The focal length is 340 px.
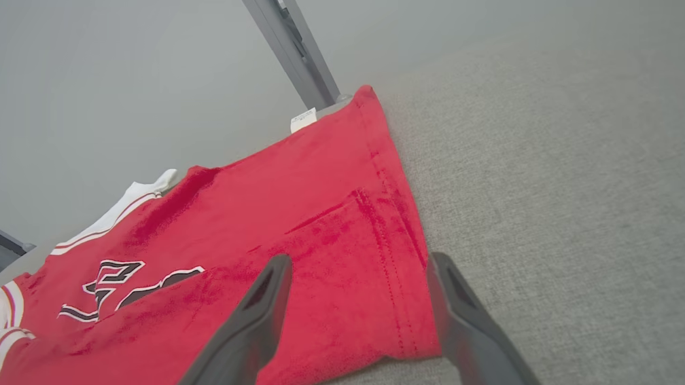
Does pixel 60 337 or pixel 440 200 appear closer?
pixel 440 200

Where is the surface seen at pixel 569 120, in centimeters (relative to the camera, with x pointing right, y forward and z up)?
(12.3, 18.2, 3.9)

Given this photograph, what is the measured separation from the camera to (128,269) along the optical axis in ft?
0.822

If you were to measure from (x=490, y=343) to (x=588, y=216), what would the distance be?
102mm

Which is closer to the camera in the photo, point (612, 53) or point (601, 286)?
point (601, 286)

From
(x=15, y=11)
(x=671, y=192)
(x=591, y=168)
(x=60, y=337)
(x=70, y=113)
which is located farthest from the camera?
(x=70, y=113)

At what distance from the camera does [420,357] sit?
0.398ft

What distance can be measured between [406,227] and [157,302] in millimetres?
164

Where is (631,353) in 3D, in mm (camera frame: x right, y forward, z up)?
(93, 97, -51)

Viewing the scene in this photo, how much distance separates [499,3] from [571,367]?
0.577m

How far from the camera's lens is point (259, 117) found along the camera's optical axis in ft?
2.231

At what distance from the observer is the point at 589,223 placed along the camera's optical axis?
134mm

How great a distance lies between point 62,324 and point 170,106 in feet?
1.685

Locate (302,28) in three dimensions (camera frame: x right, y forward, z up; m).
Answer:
(-0.066, 0.585, 0.265)

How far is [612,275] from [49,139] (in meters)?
0.953

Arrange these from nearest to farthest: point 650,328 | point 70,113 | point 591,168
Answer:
1. point 650,328
2. point 591,168
3. point 70,113

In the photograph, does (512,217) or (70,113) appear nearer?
(512,217)

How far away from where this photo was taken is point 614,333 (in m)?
0.102

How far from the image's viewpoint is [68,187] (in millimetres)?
816

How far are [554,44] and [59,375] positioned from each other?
40.6 centimetres

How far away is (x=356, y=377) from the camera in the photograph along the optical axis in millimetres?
128

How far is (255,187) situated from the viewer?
26.8cm

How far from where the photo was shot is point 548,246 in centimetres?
13.4
